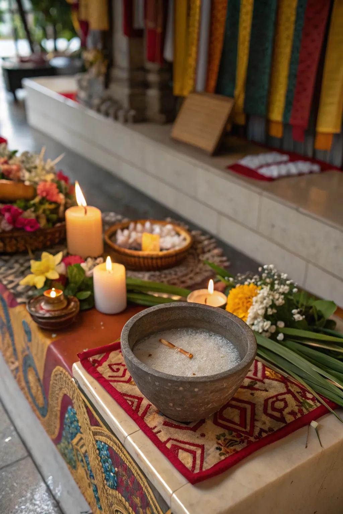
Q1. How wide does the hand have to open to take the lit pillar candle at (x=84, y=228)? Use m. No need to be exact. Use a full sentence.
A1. The real width of the lit pillar candle at (x=84, y=228) is roughly 0.07 m.

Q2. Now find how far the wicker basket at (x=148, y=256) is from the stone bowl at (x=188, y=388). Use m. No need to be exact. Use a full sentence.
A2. The stone bowl at (x=188, y=388) and the wicker basket at (x=148, y=256) sit about 0.65 m from each other.

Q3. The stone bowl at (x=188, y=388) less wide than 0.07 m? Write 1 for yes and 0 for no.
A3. 0

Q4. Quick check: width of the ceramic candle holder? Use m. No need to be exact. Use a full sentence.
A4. The width of the ceramic candle holder is 0.09 m.

